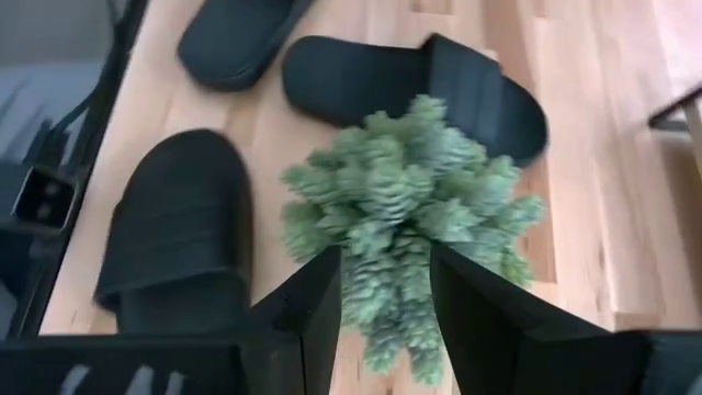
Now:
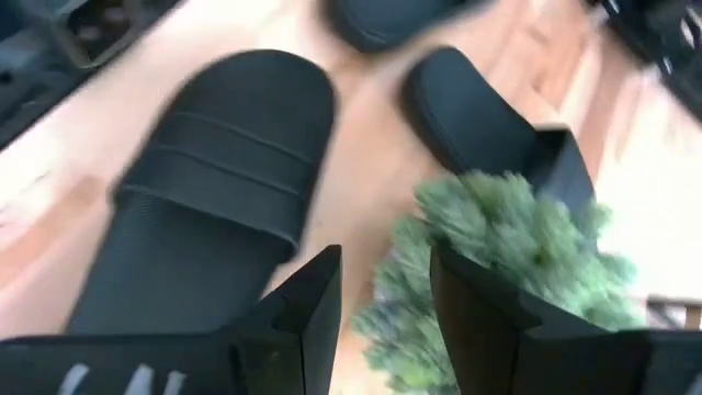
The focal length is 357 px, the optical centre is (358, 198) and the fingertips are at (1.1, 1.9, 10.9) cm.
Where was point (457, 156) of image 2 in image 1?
[350, 118]
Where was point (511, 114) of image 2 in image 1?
[390, 52]
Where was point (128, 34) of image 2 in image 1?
[76, 191]
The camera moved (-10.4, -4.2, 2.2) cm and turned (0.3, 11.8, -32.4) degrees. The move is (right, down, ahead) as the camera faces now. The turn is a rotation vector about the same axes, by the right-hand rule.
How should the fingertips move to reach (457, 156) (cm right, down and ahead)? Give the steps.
Match in image 1: (350, 118)
Lens distortion: small
With the camera's turn undone = (350, 118) rotated by (-0.3, -11.8, 32.4) degrees = (324, 107)
Disparity in x = 324 - 457 = -133 px
Pixels from centre = 324 - 358 = -34 px
Depth = (focal length × move right - pixels from centre × move ahead) / disparity = (357 × (-10.4) - (-34) × 2.2) / (-133) = (-3712.8 - (-74.8)) / (-133) = -3638 / (-133) = 27.4 cm
Right of the camera = (x - centre x) × depth / focal length = (457 - 358) × 27.4 / 357 = 7.6 cm
Down from the camera = (y - centre y) × depth / focal length = (156 - 198) × 27.4 / 357 = -3.2 cm
Offset = (right, down, depth) - fingertips = (7.6, -3.2, 27.4) - (1.1, 1.9, 10.9) = (6.5, -5.1, 16.5) cm
Would closing now pinch that exact spot? no
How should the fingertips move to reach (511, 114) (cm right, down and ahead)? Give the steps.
Match in image 1: (390, 52)
Lens distortion: small
With the camera's turn undone = (390, 52) rotated by (-0.3, -11.8, 32.4) degrees = (392, 76)
Disparity in x = 392 - 511 = -119 px
Pixels from centre = 392 - 358 = 34 px
Depth = (focal length × move right - pixels from centre × move ahead) / disparity = (357 × (-10.4) - 34 × 2.2) / (-119) = (-3712.8 - 74.8) / (-119) = -3787.6 / (-119) = 31.8 cm
Right of the camera ≈ 13.8 cm
Down from the camera ≈ -7.5 cm
Offset = (right, down, depth) - fingertips = (13.8, -7.5, 31.8) - (1.1, 1.9, 10.9) = (12.7, -9.4, 20.9) cm
Would closing now pinch that exact spot? no
